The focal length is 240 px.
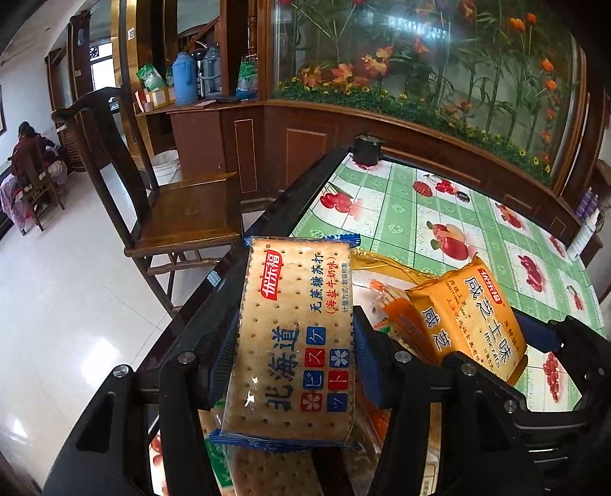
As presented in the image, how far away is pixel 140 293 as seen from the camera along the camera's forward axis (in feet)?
3.49

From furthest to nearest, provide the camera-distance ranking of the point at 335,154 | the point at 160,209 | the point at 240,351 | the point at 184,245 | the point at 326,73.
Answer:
the point at 326,73
the point at 160,209
the point at 184,245
the point at 335,154
the point at 240,351

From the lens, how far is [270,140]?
1232 millimetres

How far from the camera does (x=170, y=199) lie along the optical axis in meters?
0.83

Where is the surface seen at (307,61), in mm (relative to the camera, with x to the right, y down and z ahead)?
(70, -964, 913)

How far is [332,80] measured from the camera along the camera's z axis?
3.025 ft

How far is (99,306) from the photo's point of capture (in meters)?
0.97

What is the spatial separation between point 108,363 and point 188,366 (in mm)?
1202

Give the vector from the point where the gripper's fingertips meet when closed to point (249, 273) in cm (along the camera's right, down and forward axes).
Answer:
(-2.1, -2.3, -1.8)

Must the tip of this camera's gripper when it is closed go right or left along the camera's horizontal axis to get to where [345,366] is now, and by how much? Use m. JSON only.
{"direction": "right", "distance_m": 0.023}

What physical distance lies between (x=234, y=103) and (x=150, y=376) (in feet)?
4.38

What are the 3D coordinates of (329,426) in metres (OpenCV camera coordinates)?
(0.014, 0.071, 0.075)

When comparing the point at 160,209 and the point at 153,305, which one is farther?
the point at 153,305

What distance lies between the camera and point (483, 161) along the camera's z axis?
82.5 cm

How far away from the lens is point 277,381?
86mm

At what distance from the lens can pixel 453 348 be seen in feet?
0.30

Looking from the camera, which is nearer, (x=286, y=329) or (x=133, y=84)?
(x=286, y=329)

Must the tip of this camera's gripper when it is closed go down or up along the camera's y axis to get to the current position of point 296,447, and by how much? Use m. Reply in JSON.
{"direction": "down", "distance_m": 0.048}

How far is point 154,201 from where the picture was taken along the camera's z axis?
0.82m

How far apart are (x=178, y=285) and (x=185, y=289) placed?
0.05 metres

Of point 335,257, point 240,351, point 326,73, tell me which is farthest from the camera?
point 326,73

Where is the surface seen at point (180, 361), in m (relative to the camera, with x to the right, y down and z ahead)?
(-0.040, 0.040, 0.070)

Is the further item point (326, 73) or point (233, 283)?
point (326, 73)

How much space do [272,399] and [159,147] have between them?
200.1cm

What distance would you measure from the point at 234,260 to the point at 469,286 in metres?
0.23

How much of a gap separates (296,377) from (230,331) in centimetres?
3.4

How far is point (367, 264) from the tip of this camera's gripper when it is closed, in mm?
117
